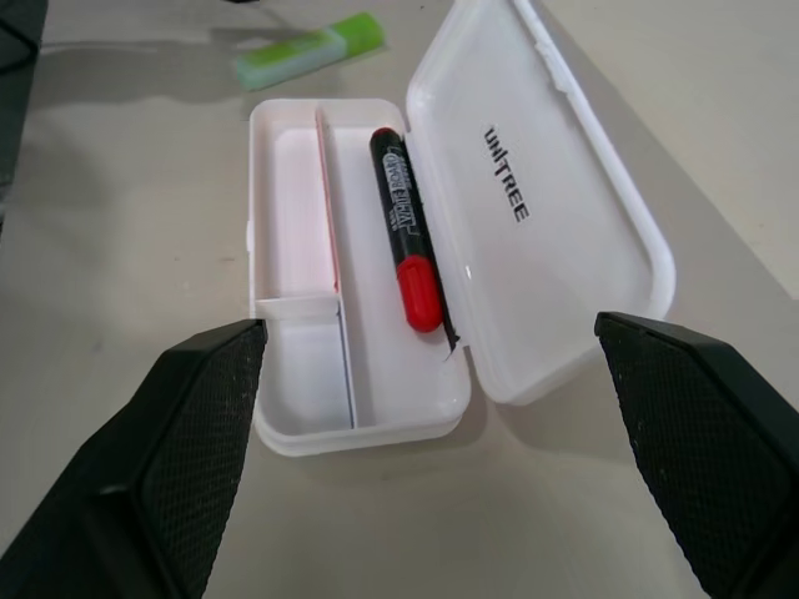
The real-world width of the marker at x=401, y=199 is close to 17 millimetres.
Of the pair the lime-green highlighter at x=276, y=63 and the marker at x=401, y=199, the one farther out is the lime-green highlighter.
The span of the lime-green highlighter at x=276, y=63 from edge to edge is 21 millimetres.
